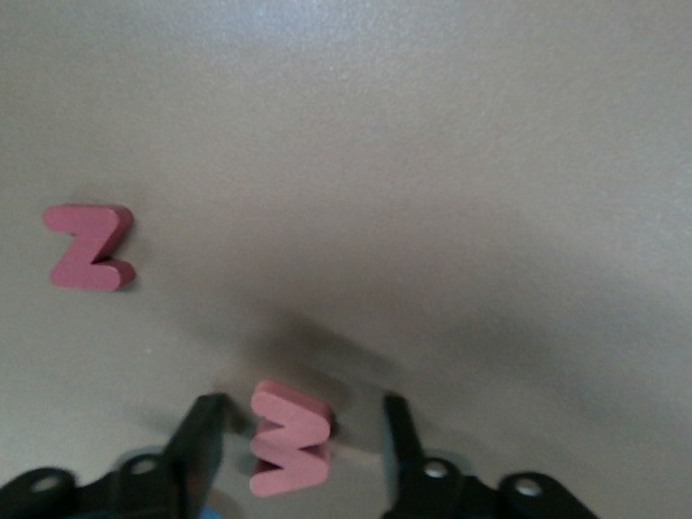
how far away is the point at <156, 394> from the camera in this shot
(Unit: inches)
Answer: 6.3
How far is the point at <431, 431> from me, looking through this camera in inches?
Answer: 6.2
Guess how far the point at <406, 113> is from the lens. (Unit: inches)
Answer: 5.4
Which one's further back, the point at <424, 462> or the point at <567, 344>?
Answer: point at <567, 344>
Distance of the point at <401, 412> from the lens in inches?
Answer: 5.8
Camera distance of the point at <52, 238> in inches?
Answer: 5.9
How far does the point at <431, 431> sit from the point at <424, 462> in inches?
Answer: 1.6
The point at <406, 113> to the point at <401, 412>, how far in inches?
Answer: 3.3
